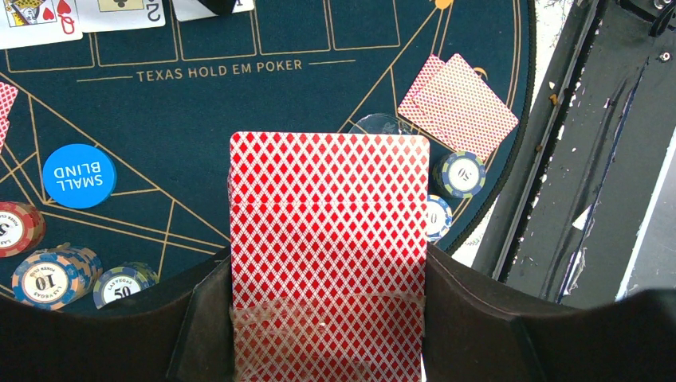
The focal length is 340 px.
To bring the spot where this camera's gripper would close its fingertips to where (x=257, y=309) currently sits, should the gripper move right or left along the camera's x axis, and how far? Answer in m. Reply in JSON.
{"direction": "left", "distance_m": 0.023}

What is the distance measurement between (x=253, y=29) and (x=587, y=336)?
305mm

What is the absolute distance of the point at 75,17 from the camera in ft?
0.868

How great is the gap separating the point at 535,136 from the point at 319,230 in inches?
12.43

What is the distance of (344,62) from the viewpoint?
29.7 centimetres

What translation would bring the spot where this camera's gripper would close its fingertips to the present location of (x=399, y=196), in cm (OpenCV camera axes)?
(2.1, -1.8, -3.9)

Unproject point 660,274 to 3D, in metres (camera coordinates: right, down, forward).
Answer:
(0.331, 0.082, 0.351)

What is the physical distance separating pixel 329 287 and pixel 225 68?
0.238m

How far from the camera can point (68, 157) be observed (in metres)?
0.260

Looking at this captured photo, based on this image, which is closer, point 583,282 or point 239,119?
point 239,119

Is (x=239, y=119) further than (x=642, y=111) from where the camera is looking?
No

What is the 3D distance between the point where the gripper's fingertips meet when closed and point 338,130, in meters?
0.165

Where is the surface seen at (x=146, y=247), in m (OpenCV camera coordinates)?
(-0.156, 0.043, 0.274)

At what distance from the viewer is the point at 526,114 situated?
32.3cm

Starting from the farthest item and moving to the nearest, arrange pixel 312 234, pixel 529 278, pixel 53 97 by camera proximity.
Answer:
1. pixel 529 278
2. pixel 53 97
3. pixel 312 234

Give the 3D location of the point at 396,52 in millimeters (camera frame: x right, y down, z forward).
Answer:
(51, -126, 304)

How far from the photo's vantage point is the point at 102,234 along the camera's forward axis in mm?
269

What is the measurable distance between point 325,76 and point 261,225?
0.724 feet

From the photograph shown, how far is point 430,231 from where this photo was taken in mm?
292

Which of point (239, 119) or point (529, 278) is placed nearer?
point (239, 119)

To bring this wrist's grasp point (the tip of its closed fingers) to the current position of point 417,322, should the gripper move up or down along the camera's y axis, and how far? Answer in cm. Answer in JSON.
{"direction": "down", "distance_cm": 2.4}

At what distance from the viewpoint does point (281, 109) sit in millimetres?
289

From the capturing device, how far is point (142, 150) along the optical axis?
0.895 feet

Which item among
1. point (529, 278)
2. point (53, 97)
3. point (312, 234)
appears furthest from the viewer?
point (529, 278)

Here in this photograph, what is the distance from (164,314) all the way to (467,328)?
0.065 metres

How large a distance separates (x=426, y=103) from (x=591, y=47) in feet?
0.619

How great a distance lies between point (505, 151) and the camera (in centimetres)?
32.1
